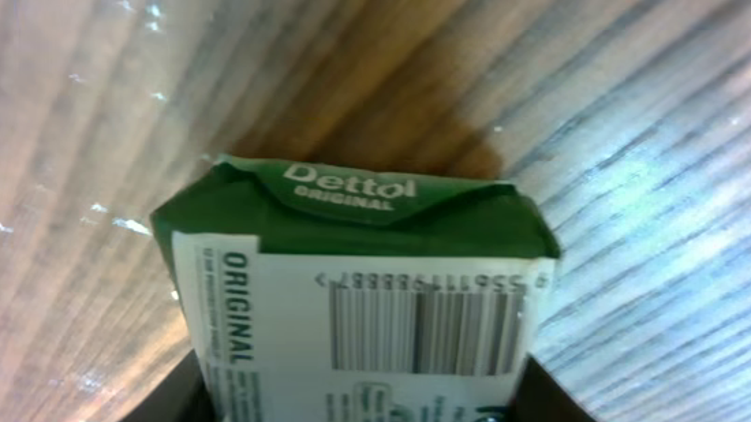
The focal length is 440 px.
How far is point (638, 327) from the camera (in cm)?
9.3
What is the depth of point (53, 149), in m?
0.087
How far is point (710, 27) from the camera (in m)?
0.066
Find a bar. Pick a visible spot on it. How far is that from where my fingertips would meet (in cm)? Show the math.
Where the fingertips would meet: at (358, 349), depth ~ 9.5 cm
Bar: at (363, 286), depth ~ 5.6 cm
Ahead = object depth - fingertip depth = 5.6 - 9.5 = -3.9 cm
Right of the fingertips ~ 0.1 cm
Down from the fingertips ~ -2.2 cm
Distance = sqrt(ahead**2 + right**2 + down**2) = sqrt((-3.9)**2 + 0.1**2 + (-2.2)**2) = 4.5 cm
